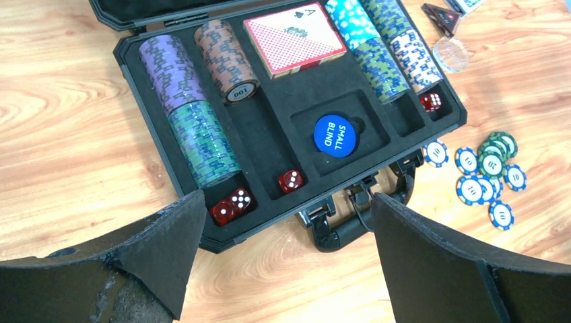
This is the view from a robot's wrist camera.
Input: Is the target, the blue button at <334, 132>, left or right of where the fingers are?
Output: right
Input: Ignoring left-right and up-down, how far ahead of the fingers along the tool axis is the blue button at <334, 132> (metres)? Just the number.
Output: 0.14
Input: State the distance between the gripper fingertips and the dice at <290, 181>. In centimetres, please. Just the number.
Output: 12
